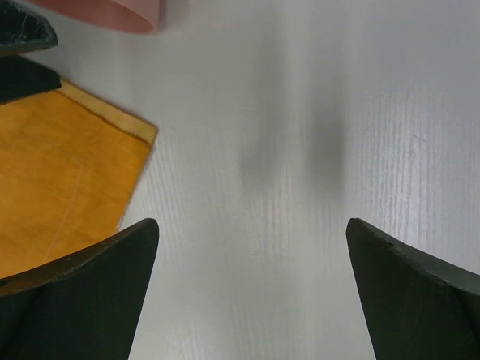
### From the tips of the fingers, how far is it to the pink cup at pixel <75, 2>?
About 20.3 centimeters.

